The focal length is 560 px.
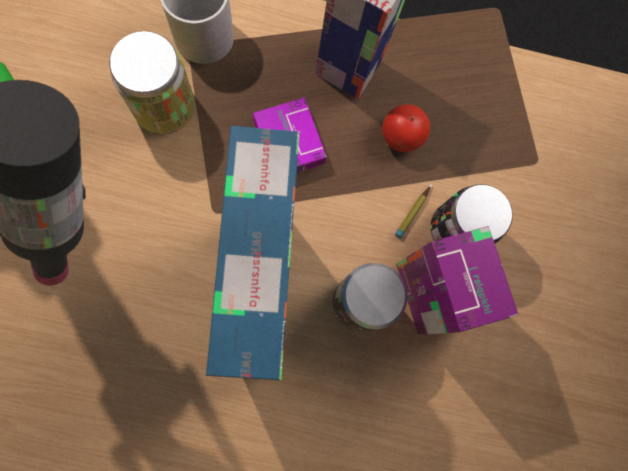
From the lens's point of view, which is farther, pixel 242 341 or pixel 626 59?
pixel 626 59

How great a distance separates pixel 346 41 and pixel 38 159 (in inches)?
17.33

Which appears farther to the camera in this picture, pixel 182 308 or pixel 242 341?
pixel 182 308

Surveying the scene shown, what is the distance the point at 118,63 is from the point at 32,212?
331 millimetres

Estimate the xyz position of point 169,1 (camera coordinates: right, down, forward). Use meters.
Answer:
(-0.186, -0.301, 0.716)

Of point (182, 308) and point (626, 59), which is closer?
point (182, 308)

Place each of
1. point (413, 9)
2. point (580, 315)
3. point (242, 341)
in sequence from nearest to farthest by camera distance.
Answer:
point (242, 341) < point (580, 315) < point (413, 9)

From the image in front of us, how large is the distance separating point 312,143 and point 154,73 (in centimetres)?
21.4

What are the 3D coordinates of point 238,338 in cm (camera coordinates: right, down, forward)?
(-5.5, 7.5, 40.3)

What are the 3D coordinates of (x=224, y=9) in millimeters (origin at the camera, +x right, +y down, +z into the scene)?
(-109, -278, 685)

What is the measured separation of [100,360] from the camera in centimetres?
68.9

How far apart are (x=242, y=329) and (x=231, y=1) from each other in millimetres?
562

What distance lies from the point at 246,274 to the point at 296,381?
0.33 meters

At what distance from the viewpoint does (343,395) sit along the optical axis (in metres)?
0.70

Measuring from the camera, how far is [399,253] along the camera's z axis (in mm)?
741

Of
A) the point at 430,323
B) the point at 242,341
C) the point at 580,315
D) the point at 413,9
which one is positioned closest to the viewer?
the point at 242,341

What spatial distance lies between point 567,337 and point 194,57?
62.4 centimetres

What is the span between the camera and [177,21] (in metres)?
0.68

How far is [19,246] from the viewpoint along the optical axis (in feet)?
1.33

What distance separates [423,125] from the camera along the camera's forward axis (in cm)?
71.9

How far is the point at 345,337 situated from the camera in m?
0.71

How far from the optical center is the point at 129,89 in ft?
2.06

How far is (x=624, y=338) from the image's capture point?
0.74 meters
